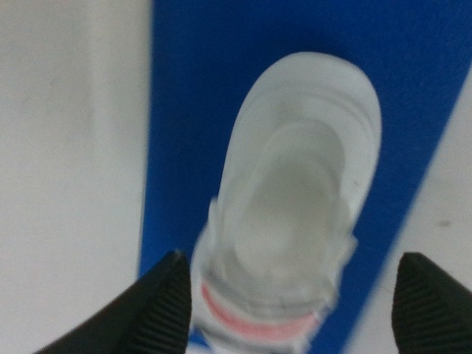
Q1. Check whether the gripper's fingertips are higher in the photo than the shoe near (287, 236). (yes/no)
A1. No.

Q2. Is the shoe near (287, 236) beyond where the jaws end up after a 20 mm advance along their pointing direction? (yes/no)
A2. Yes.

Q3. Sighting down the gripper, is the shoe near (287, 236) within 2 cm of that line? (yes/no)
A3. Yes.

